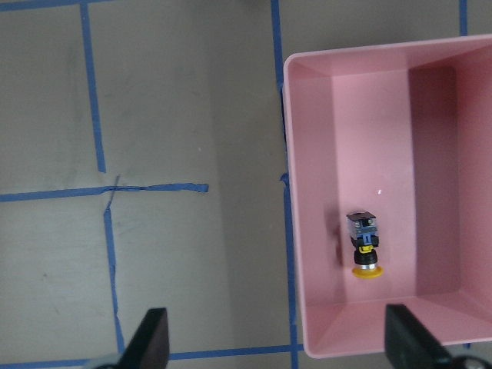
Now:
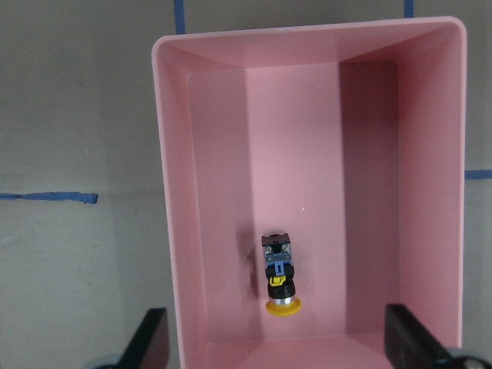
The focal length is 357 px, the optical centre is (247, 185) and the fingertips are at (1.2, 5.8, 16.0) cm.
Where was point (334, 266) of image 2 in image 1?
[406, 239]
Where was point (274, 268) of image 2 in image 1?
[363, 239]
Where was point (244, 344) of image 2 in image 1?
[332, 306]
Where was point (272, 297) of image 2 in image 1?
[359, 263]
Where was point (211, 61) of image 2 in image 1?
[312, 72]
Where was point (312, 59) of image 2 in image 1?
[386, 67]
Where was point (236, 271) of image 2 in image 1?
[324, 245]
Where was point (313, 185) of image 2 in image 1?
[387, 172]
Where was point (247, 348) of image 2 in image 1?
[335, 310]
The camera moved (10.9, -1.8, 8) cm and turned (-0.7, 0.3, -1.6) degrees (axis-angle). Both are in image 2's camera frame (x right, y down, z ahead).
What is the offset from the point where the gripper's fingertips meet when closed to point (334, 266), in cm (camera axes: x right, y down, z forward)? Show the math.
Match in image 1: (406, 239)
Lens distortion: small
With the camera's turn undone = (406, 239) rotated by (0.7, -0.3, 1.6) degrees = (402, 239)
Shift in x = 402 - 334 = 68 px
Pixels from centre = 402 - 247 = 155 px
Depth = (focal length * move right - pixels from centre * move ahead) / shift = (357 * 10.9 - 155 * 8) / 68 = (3891.3 - 1240) / 68 = 2651.3 / 68 = 39.0 cm
Right of the camera = (x - centre x) * depth / focal length = (334 - 247) * 39.0 / 357 = 9.5 cm
Down from the camera = (y - centre y) * depth / focal length = (266 - 185) * 39.0 / 357 = 8.8 cm
Offset = (right, down, depth) - fingertips = (9.5, 8.8, 39.0) - (1.2, 5.8, 16.0) = (8.3, 3.0, 23.0) cm
If I closed now, would that point be between the fingertips? no
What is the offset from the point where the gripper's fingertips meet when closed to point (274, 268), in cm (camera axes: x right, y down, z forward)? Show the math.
Match in image 1: (363, 239)
Lens distortion: small
With the camera's turn undone = (363, 239) rotated by (0.7, -0.3, 1.6) degrees = (359, 238)
Shift in x = 359 - 274 = 85 px
Pixels from centre = 359 - 247 = 112 px
Depth = (focal length * move right - pixels from centre * move ahead) / shift = (357 * 10.9 - 112 * 8) / 85 = (3891.3 - 896) / 85 = 2995.3 / 85 = 35.2 cm
Right of the camera = (x - centre x) * depth / focal length = (274 - 247) * 35.2 / 357 = 2.7 cm
Down from the camera = (y - centre y) * depth / focal length = (268 - 185) * 35.2 / 357 = 8.2 cm
Offset = (right, down, depth) - fingertips = (2.7, 8.2, 35.2) - (1.2, 5.8, 16.0) = (1.5, 2.4, 19.2) cm
If I closed now, would that point be between the fingertips? no
